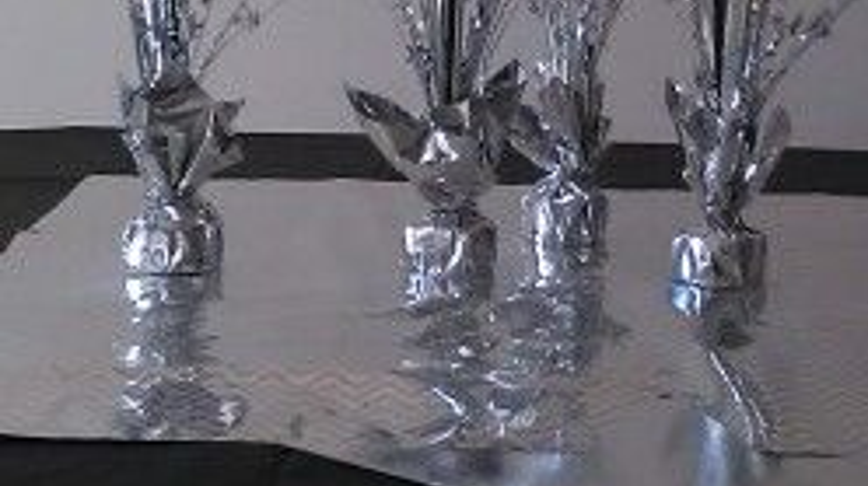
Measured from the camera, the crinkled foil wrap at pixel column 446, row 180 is 5.7 feet away.
